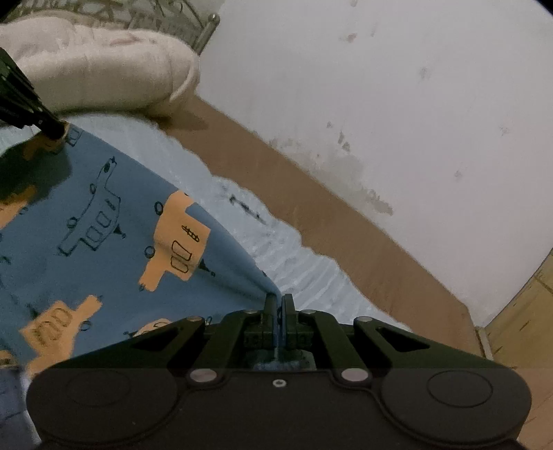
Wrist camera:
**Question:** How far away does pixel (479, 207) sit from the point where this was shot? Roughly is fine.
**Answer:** about 84 centimeters

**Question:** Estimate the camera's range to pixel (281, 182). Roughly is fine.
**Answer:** about 84 centimeters

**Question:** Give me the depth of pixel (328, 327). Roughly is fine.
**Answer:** about 9 centimeters

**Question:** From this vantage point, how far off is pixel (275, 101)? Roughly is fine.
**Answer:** about 118 centimeters

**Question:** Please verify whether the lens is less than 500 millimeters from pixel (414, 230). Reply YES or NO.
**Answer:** NO

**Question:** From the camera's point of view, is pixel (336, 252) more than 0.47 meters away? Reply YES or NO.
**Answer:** YES

